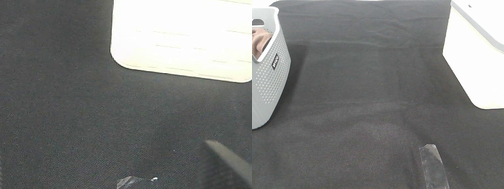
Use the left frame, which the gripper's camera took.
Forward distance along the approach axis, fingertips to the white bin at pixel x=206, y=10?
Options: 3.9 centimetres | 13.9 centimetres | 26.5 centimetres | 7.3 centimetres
26.5 centimetres
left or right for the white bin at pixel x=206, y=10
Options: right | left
right
